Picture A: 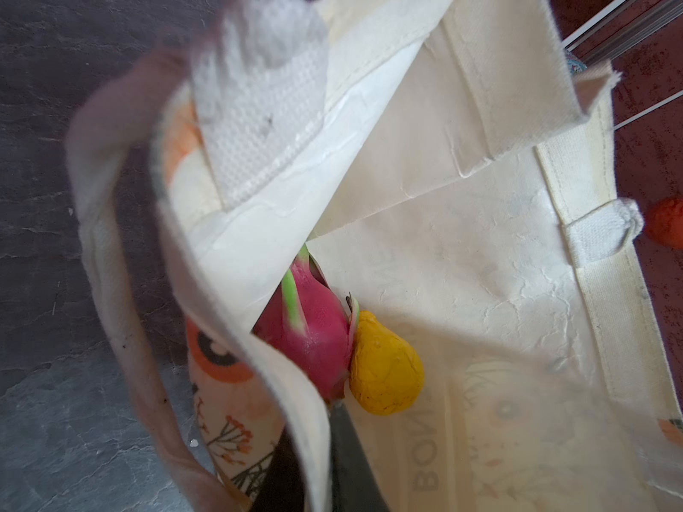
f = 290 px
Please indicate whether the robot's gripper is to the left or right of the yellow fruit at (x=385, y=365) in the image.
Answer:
left
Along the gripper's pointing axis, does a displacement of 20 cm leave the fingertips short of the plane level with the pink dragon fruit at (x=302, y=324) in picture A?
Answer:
no
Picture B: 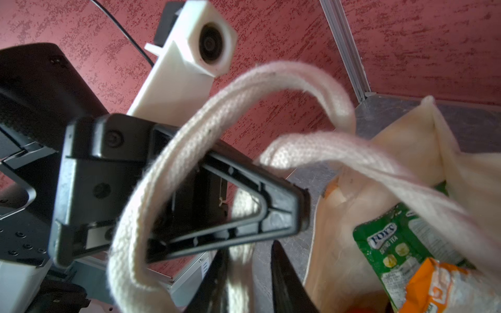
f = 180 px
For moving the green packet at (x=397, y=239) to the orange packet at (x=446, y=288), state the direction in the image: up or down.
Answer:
down
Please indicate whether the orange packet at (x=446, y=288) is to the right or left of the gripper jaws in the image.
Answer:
right
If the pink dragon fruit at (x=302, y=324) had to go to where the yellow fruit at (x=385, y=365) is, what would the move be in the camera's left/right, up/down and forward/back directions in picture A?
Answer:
6.7 cm to the right, 3.6 cm down, 2.0 cm forward
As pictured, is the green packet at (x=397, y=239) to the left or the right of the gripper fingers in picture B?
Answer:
right
